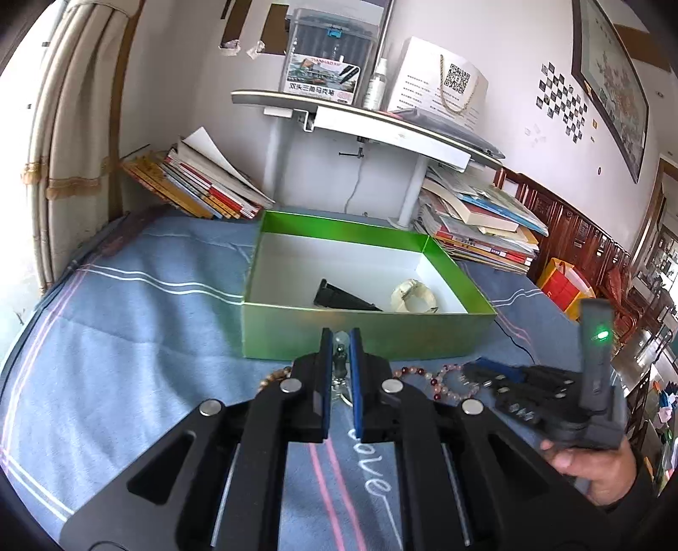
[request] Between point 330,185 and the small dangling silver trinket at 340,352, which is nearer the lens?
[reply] the small dangling silver trinket at 340,352
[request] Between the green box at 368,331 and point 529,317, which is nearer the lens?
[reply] the green box at 368,331
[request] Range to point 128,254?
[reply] 306 millimeters
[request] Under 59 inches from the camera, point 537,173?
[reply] yes
